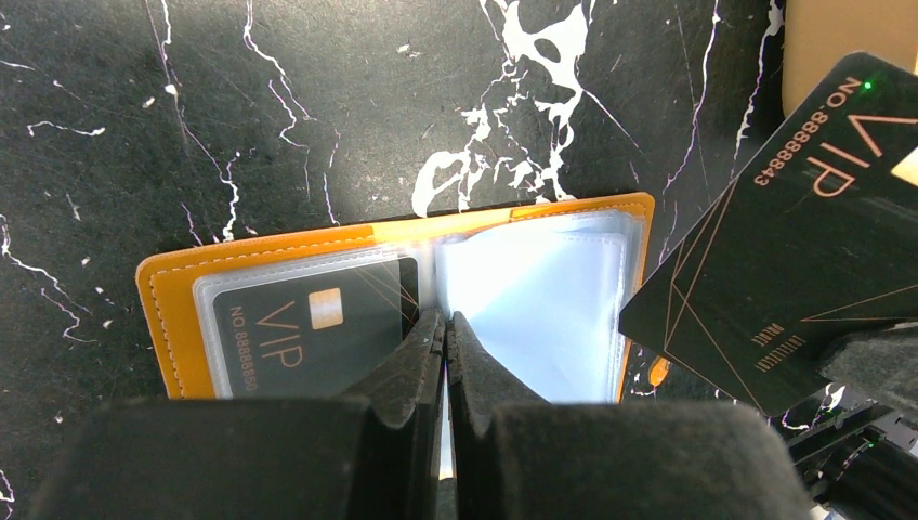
**How far do the fingertips need to slide left or right to match up with the half-tucked credit card located at (307, 320)? (in millimeters)**
37 millimetres to the left

**distance gripper fingertips→the black credit card located at (788, 273)? (in millimeters)**
93 millimetres

**Work out how far the half-tucked credit card located at (307, 320) is from the camera's viewpoint. (in millimeters)**
129 millimetres

